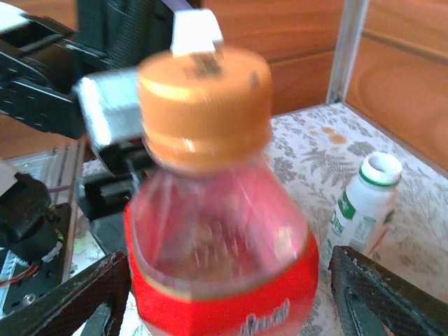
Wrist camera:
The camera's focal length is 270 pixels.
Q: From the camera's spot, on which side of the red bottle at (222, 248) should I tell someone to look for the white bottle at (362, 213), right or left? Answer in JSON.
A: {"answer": "right"}
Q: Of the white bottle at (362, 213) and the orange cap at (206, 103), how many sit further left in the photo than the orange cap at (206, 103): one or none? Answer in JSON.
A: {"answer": "none"}
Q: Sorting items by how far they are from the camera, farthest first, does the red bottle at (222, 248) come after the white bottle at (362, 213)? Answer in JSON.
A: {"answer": "yes"}
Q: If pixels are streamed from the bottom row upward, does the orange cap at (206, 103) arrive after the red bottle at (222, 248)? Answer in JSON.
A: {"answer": "yes"}
